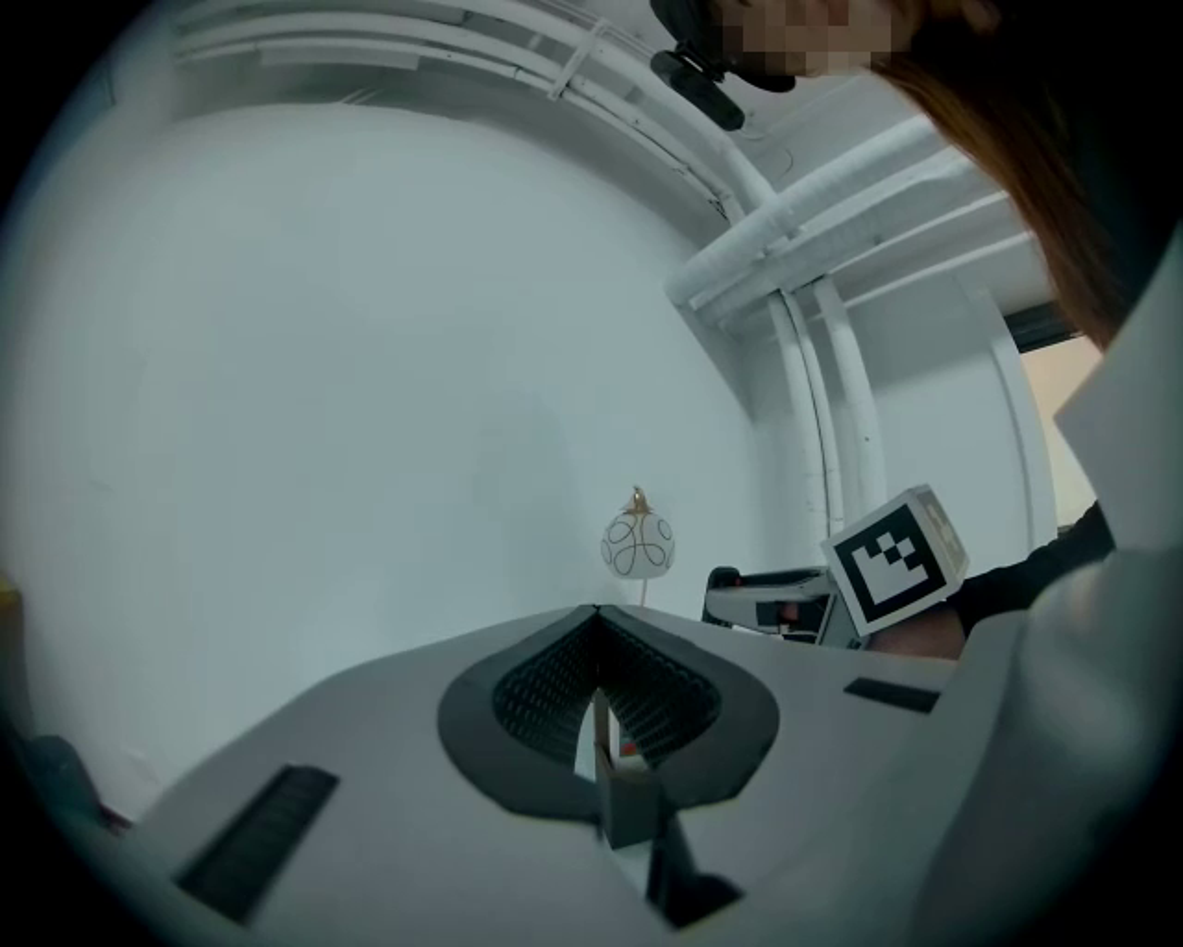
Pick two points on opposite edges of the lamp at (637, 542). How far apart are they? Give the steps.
Actual span ≈ 12.4 cm
Endpoints: (616, 518), (665, 574)
Span in the image = √((665 - 616)² + (574 - 518)²) = 74 px
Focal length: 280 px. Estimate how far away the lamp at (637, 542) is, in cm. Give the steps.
Distance = focal length · actual span / span in the image = 280 · 12.4 / 74 = 46.9 cm
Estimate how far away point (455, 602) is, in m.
0.474
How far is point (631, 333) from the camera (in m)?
0.840
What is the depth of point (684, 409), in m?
0.919
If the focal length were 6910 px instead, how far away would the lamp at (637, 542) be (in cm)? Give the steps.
Distance = focal length · actual span / span in the image = 6910 · 12.4 / 74 = 1157.9 cm
